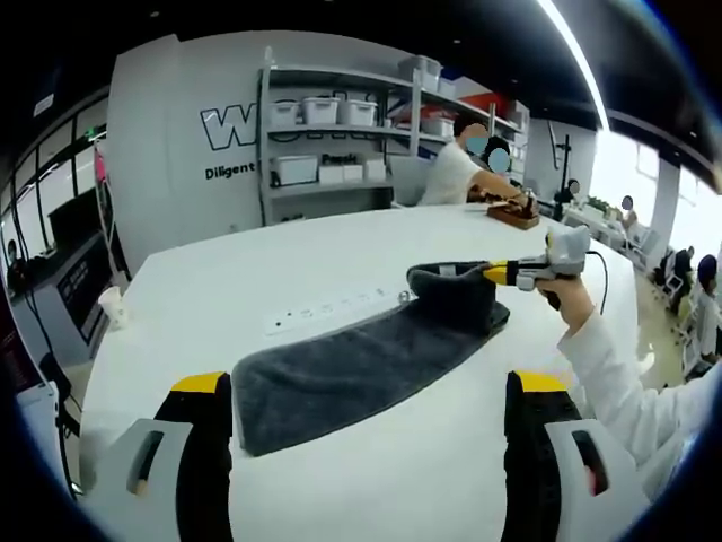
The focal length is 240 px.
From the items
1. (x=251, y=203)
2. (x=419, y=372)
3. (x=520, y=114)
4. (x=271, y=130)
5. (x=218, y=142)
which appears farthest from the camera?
(x=520, y=114)

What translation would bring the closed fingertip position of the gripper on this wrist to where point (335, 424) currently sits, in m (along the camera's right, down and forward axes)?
(-0.035, 0.141, 0.130)

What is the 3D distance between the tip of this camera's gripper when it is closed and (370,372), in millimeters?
223

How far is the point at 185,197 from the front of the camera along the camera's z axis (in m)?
1.827

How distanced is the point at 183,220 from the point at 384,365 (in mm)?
2559

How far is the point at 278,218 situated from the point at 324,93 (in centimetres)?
152.3

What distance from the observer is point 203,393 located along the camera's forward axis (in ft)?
0.307

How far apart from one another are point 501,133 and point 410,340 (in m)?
4.675

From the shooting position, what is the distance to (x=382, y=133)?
254.2 centimetres

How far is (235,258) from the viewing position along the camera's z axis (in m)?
0.657

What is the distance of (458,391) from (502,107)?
535.5 cm

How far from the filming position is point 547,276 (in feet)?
0.960

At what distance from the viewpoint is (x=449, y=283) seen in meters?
0.390

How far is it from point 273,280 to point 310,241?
258 millimetres

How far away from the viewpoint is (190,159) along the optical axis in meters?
1.699

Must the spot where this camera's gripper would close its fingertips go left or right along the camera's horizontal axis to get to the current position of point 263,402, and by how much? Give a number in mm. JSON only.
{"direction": "left", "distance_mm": 132}

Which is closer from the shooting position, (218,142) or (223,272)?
(223,272)

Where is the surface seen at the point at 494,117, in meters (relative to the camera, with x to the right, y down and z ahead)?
(1.958, -2.320, 2.701)

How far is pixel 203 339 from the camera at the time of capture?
36.2 centimetres

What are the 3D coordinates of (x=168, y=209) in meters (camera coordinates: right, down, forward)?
(-1.994, -0.619, 1.749)

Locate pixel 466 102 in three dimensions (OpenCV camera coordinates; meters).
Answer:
(1.725, -2.887, 3.087)

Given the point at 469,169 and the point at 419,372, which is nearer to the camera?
the point at 419,372

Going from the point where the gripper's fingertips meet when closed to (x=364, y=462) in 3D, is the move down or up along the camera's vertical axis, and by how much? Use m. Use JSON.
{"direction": "down", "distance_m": 0.172}

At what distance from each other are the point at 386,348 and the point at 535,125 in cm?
656.7

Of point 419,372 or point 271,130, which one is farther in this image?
point 271,130

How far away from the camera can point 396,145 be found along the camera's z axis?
2788 mm

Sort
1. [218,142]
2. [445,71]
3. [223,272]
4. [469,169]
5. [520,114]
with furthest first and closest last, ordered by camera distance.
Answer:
1. [520,114]
2. [445,71]
3. [218,142]
4. [469,169]
5. [223,272]
